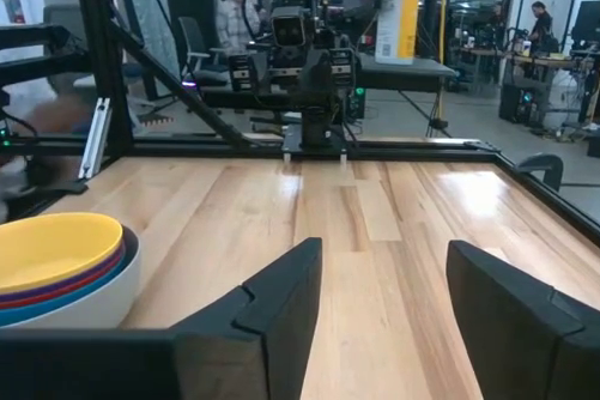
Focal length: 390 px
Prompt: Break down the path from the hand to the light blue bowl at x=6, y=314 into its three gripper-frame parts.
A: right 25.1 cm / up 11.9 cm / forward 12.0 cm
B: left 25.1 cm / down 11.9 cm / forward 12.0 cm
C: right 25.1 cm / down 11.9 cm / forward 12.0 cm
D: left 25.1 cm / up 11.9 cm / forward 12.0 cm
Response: B

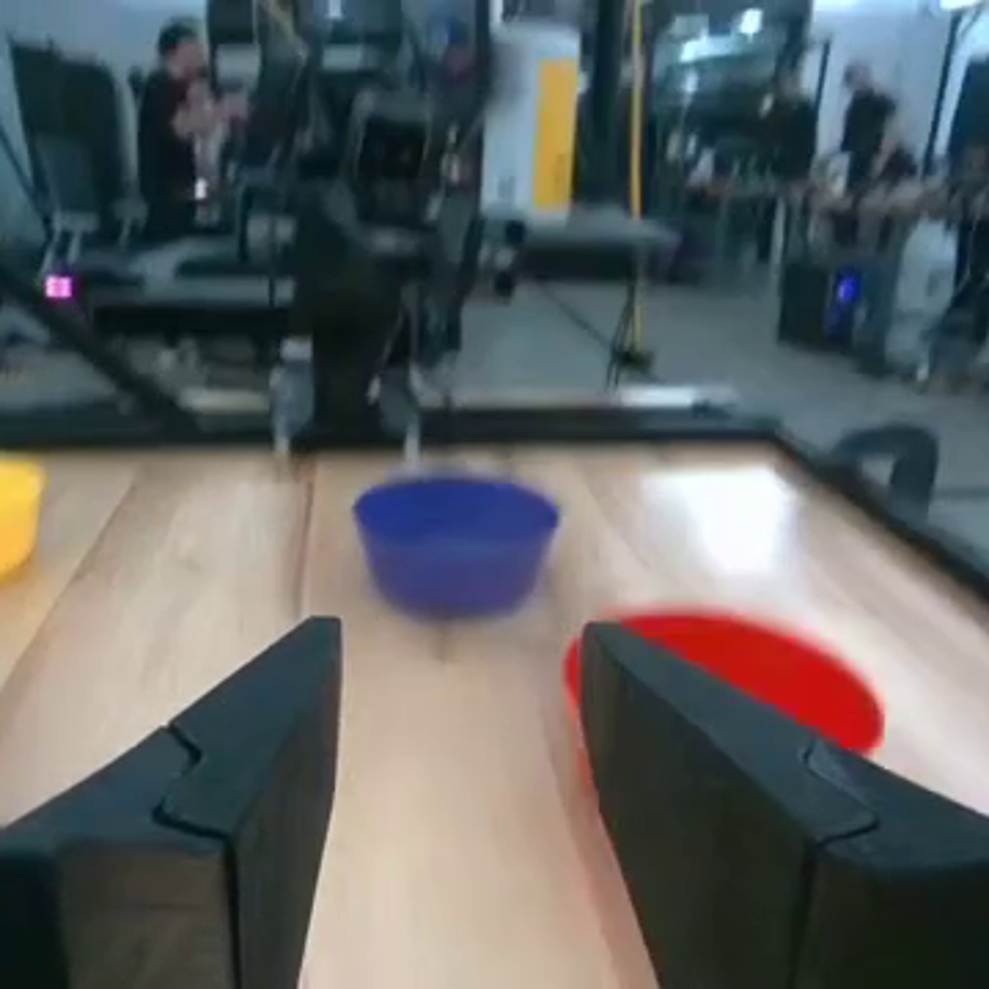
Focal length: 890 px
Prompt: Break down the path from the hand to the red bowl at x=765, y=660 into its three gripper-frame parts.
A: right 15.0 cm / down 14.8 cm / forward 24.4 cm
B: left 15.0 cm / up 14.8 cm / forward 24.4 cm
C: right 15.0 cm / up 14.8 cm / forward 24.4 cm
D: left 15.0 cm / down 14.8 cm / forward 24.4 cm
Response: A

